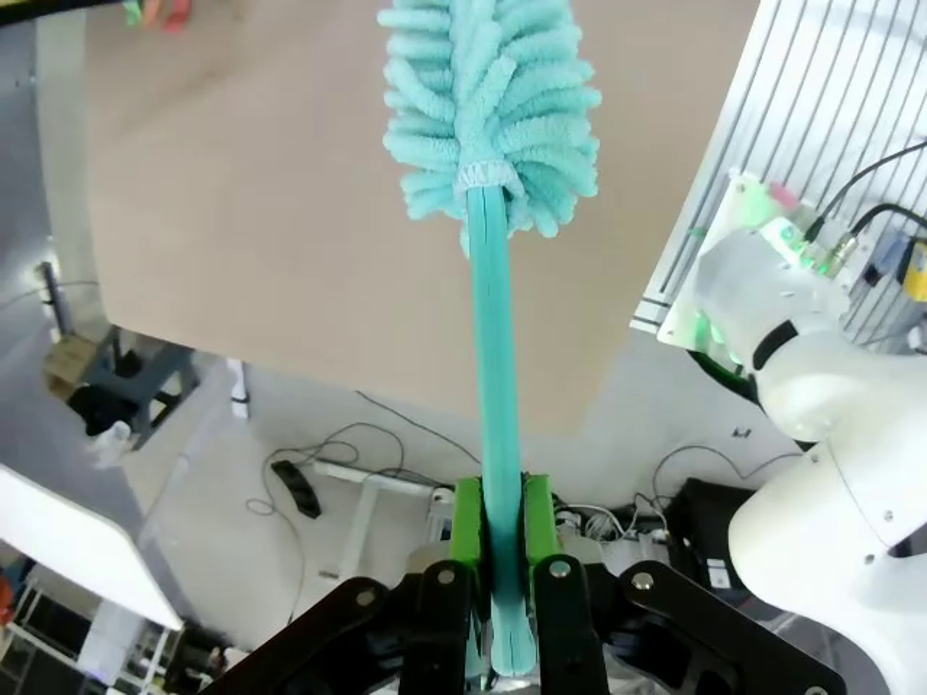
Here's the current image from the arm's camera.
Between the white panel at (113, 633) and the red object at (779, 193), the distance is 535.5 cm.
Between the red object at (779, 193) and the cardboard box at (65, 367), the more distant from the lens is the cardboard box.
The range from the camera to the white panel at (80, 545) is 102.8 cm.
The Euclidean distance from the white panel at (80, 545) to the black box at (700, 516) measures 196.5 cm.
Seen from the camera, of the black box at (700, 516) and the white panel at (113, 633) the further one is the white panel.
